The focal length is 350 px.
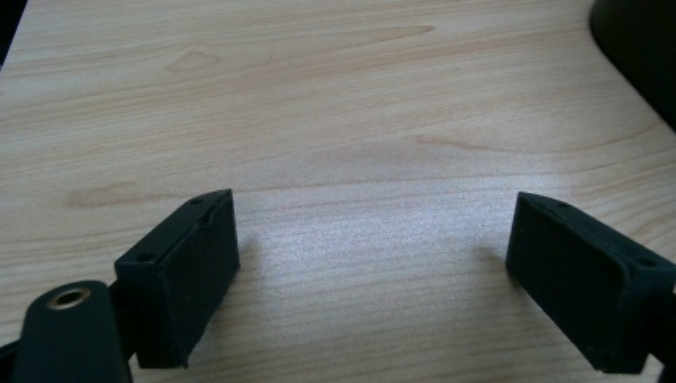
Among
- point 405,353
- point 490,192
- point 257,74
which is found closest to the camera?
point 405,353

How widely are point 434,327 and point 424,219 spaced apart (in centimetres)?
3.1

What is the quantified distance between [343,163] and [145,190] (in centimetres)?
6.5

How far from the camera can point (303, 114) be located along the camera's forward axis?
0.13 meters

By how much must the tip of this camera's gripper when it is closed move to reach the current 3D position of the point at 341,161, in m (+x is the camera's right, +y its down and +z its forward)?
(-0.008, -0.017, 0.003)

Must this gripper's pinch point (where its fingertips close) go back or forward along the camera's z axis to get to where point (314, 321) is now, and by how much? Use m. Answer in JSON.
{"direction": "back", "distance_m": 0.021}

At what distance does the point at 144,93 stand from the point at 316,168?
2.95 inches

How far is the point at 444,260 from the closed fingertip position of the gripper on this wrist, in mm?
28

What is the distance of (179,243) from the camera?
0.07 m

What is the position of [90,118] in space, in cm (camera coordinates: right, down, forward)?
(-9.1, -2.7, 12.6)

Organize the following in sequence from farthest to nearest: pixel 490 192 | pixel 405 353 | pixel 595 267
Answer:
pixel 490 192, pixel 405 353, pixel 595 267

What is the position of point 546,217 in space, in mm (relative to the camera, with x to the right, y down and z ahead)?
(46, 6, 76)

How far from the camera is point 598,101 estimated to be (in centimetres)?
12.9

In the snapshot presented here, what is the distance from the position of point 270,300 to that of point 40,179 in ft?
0.29

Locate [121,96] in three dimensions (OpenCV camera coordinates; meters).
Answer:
(-0.082, -0.036, 0.131)

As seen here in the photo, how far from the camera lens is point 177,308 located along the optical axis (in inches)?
2.46

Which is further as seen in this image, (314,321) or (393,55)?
(393,55)

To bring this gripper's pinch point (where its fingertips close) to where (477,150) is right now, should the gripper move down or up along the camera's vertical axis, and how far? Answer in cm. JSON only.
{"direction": "up", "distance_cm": 2.1}

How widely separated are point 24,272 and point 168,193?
4.4 cm

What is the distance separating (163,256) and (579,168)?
125 millimetres

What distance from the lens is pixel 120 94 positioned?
0.13 m

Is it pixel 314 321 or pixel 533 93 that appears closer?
pixel 314 321

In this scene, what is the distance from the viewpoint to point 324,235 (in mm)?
104

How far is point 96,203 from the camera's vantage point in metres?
0.11

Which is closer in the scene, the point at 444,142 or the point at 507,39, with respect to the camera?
the point at 444,142

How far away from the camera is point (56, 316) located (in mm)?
53

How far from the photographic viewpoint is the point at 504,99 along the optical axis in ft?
0.42
